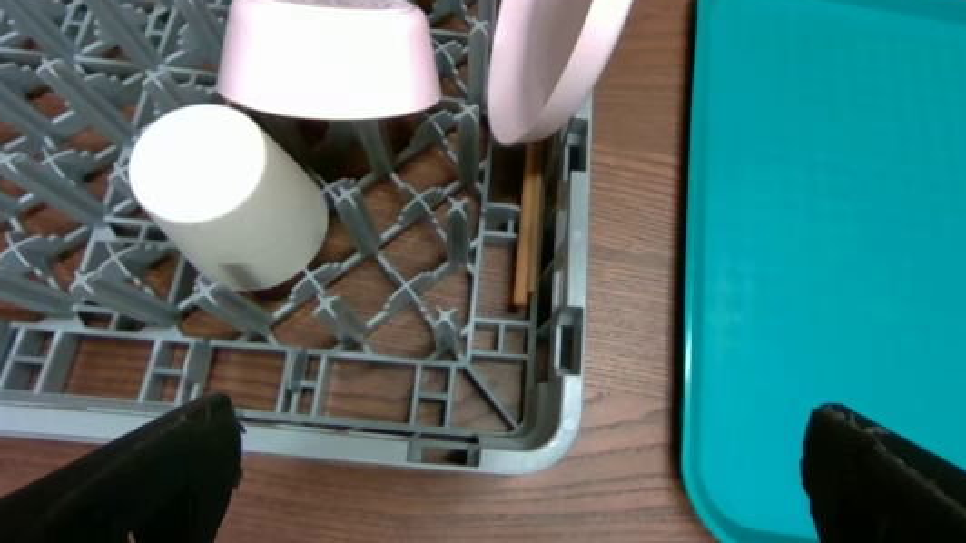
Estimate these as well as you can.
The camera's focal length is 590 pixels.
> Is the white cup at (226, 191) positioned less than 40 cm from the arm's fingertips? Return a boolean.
True
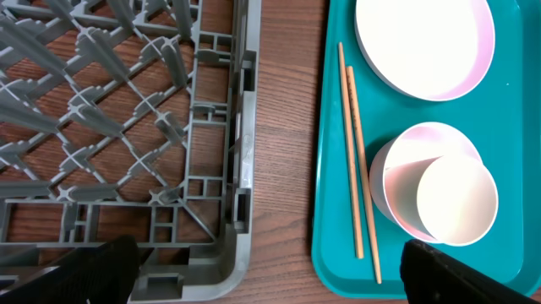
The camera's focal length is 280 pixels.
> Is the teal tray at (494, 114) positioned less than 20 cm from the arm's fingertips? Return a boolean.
False
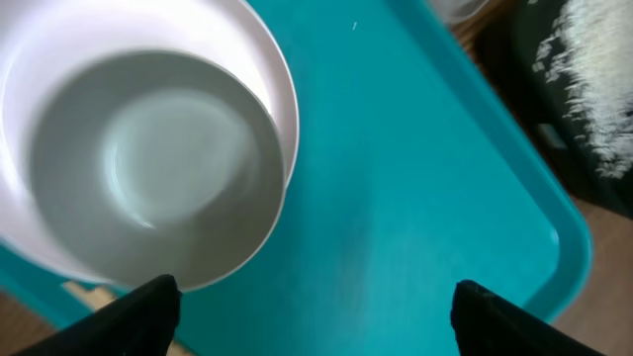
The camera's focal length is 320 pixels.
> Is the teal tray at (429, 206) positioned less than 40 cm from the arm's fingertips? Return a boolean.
True
